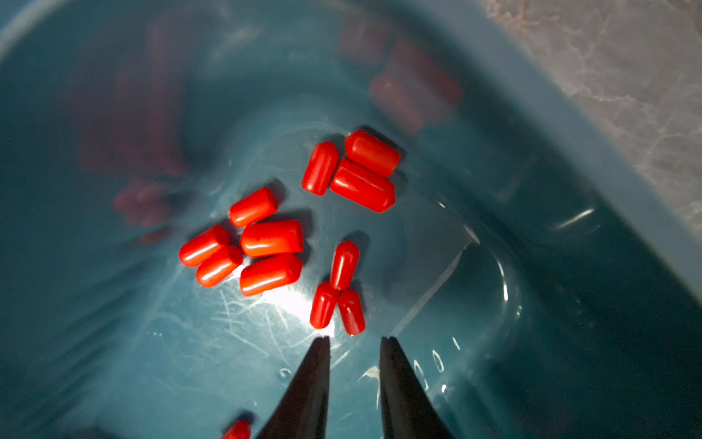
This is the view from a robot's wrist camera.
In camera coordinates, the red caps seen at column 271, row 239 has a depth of 0.093 meters.
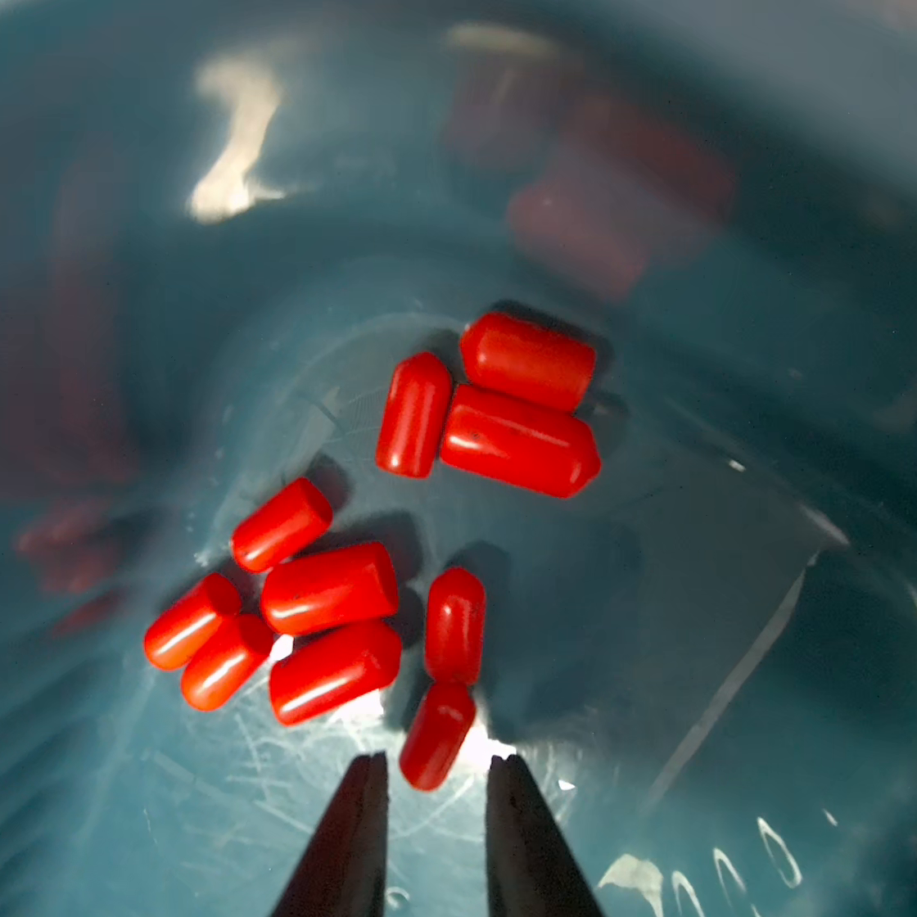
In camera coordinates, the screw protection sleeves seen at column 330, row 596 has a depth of 0.093 meters.
